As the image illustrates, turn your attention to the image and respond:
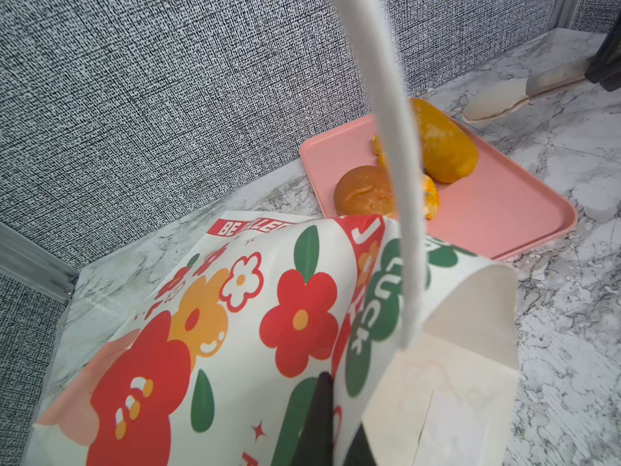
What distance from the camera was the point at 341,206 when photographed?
0.34m

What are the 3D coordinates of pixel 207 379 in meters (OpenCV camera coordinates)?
(-0.048, 0.065, 0.125)

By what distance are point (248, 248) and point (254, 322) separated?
0.05 meters

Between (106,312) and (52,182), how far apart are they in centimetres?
22.0

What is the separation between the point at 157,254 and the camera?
463 mm

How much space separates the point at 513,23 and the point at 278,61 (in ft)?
1.80

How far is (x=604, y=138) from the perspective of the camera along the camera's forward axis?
33.6 cm

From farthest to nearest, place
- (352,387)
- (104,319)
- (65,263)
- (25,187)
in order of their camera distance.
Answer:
(65,263)
(25,187)
(104,319)
(352,387)

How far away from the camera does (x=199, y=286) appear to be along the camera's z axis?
0.17 m

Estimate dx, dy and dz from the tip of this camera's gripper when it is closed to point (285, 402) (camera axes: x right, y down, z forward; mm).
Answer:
(-17, 10, 11)

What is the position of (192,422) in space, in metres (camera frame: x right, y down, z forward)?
(-0.053, 0.080, 0.120)

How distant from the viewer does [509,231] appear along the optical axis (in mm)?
291

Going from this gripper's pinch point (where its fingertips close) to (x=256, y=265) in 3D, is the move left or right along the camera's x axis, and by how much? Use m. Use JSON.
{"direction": "left", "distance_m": 0.037}

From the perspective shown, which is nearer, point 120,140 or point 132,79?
point 132,79

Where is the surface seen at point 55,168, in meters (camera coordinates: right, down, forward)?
(-0.397, -0.093, 0.447)

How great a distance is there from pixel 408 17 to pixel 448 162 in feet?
1.10

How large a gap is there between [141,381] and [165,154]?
17.03 inches

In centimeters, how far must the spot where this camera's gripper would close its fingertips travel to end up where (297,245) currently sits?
6.7

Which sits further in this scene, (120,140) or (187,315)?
(120,140)

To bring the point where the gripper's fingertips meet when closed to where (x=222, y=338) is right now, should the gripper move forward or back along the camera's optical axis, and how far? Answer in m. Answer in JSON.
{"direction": "forward", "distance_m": 0.040}

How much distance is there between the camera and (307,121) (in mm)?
539

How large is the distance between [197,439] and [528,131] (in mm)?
535

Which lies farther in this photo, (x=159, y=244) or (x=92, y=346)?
(x=159, y=244)

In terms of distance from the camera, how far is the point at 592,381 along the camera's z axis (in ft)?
0.62

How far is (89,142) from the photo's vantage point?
44.3 centimetres

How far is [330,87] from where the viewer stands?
20.42 inches

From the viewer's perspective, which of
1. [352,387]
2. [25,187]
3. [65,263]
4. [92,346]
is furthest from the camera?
[65,263]
